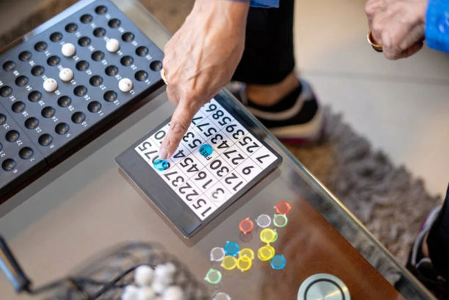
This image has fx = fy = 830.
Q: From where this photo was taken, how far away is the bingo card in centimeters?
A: About 98.0 centimetres
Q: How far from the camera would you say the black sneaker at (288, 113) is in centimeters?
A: About 142.4 centimetres
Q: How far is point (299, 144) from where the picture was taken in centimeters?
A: About 145.7 centimetres
